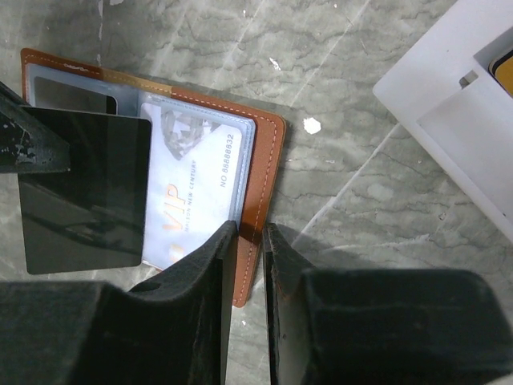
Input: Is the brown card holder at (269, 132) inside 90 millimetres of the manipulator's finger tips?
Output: yes
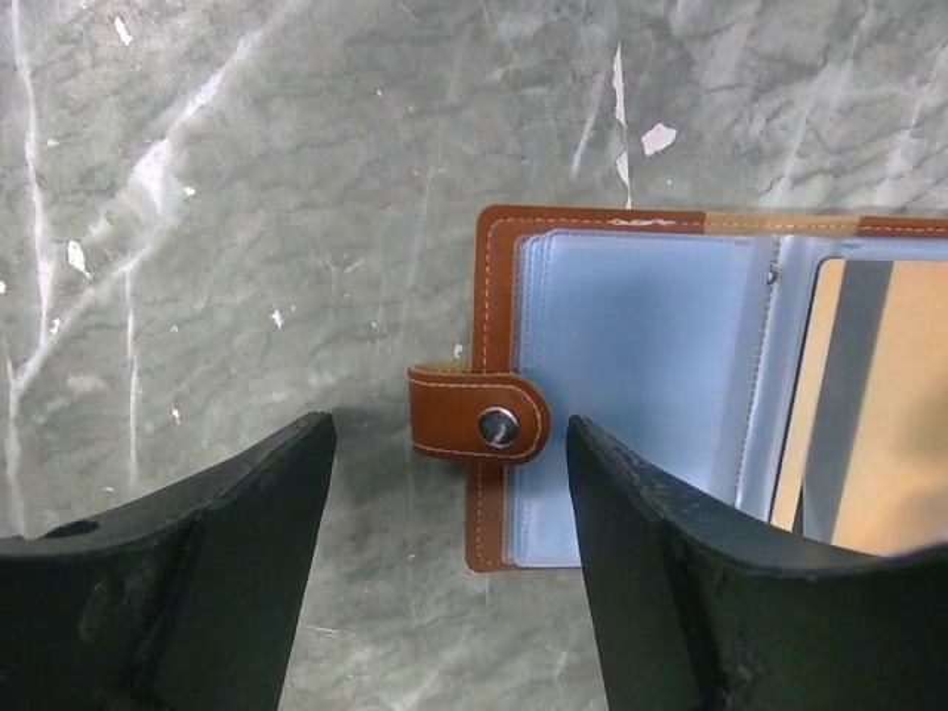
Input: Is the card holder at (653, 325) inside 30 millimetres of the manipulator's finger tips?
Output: no
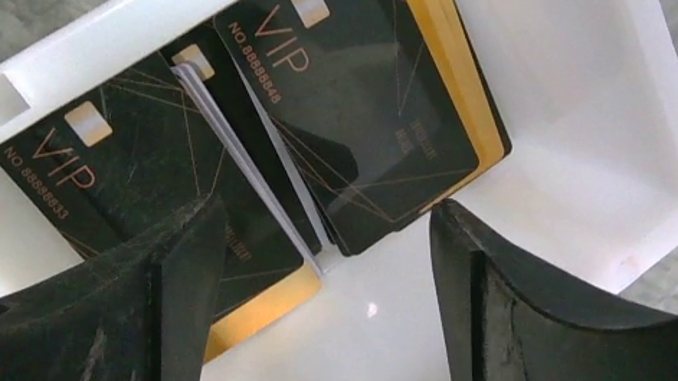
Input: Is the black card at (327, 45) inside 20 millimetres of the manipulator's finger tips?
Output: no
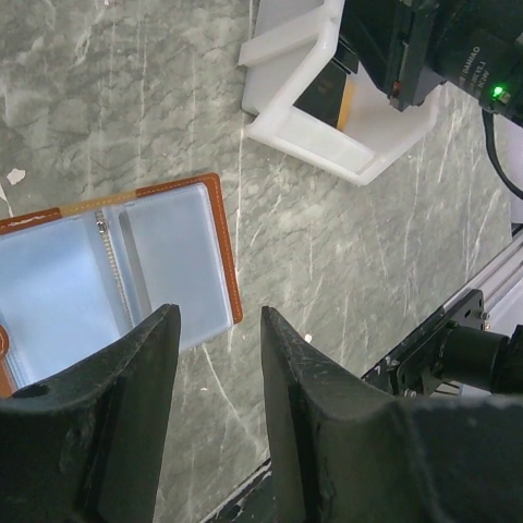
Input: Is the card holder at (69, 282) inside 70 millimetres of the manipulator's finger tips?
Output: no
